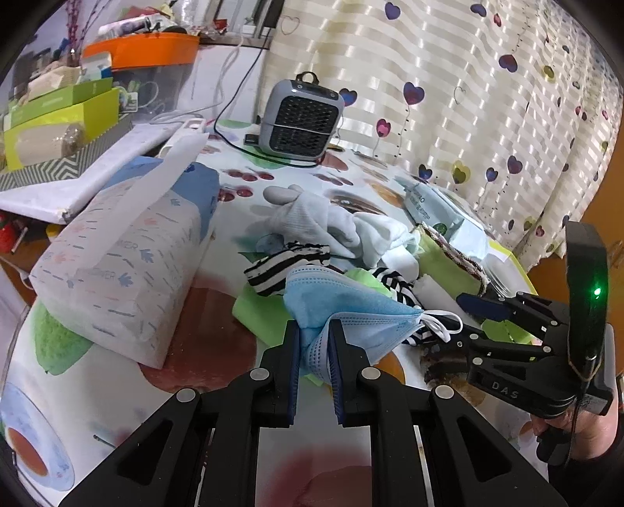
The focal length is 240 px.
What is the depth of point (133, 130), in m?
0.33
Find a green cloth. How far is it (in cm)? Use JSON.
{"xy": [434, 265], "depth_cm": 23.6}
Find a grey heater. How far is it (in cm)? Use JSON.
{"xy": [302, 113], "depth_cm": 30.5}
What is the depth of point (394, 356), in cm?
17.4
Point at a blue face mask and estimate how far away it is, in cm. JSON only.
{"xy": [317, 296], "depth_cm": 12.0}
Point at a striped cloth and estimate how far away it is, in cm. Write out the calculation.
Pixel: (267, 275)
Edge pixels: (252, 287), (326, 245)
Span in pixels = sqrt((326 - 252)^2 + (287 - 245)^2) = 85 px
Real span ≈ 5.8 cm
Depth = focal length * real span / span in pixels = 240 * 5.8 / 85 = 16.4 cm
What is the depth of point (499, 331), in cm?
18.7
